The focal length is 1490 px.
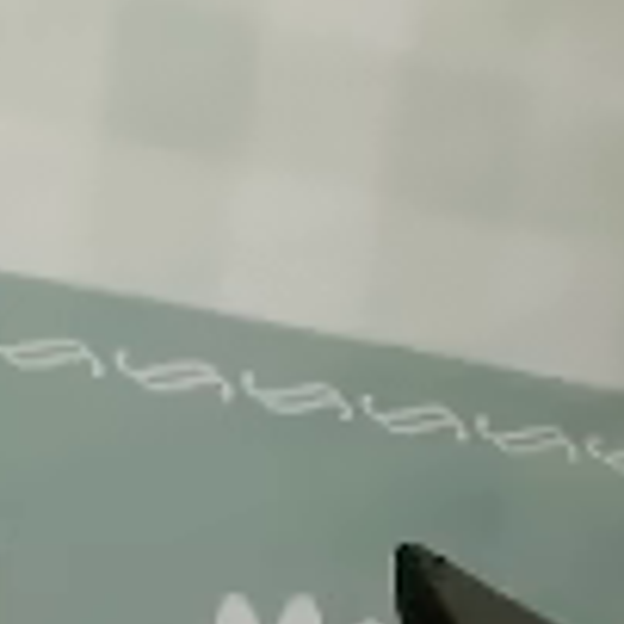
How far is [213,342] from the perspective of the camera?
38.3 centimetres

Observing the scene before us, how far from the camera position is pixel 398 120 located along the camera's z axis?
0.401 meters

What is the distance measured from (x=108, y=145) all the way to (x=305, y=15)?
0.209ft

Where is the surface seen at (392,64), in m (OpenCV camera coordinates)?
(0.021, -0.066, 0.400)

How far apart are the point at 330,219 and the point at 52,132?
0.076 metres

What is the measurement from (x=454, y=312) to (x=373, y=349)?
2.5 cm

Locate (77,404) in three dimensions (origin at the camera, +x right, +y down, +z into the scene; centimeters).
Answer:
(-5.9, 2.3, 37.1)

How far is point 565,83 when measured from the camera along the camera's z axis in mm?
417

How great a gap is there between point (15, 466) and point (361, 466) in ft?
0.303

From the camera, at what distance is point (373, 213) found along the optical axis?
39.8cm

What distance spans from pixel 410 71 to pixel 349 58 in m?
0.018

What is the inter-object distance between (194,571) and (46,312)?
0.253ft

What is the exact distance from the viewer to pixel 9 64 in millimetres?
367

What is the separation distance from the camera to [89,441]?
0.372m

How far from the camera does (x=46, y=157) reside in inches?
14.54

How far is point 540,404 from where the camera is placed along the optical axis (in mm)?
414

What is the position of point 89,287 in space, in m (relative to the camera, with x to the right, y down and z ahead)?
(-0.056, -0.006, 0.373)

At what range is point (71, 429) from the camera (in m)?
0.371
